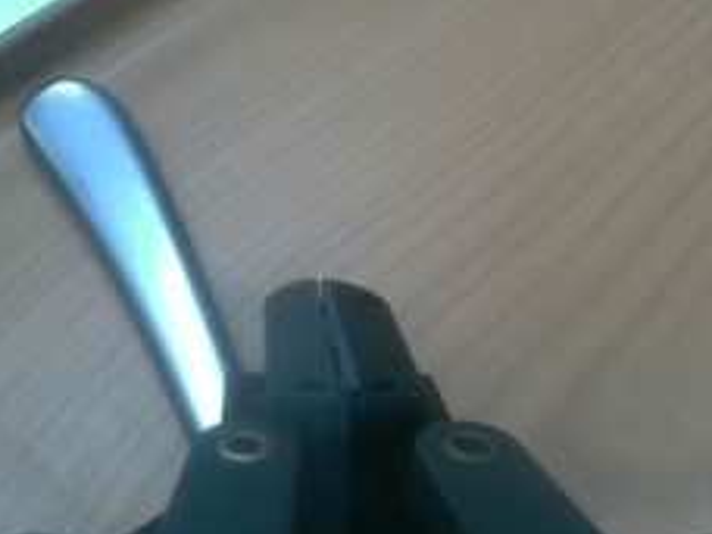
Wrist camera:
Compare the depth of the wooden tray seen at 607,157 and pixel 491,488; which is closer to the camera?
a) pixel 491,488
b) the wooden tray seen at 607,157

a

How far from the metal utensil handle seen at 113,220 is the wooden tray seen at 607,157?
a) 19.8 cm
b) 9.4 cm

b

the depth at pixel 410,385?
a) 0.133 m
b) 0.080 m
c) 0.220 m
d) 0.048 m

b

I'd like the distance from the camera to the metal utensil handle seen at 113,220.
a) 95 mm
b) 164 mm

a

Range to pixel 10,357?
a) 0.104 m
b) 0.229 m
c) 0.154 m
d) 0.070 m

a

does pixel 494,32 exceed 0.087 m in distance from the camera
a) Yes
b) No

a

